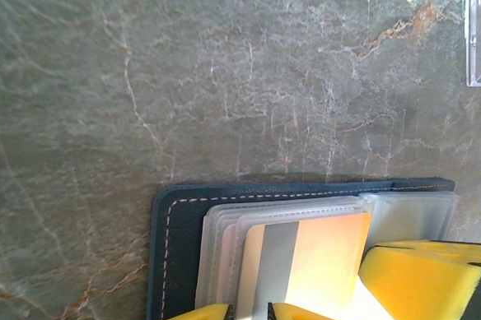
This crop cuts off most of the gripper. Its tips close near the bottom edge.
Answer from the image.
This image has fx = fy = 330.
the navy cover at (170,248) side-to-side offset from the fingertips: 0.8 in to the left
